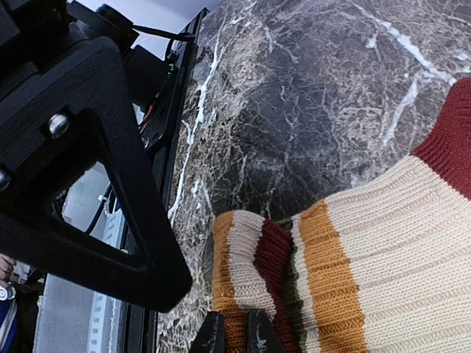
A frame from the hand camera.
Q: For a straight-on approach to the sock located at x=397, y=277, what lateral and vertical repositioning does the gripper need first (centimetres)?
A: 5.0cm right and 2.7cm up should do it.
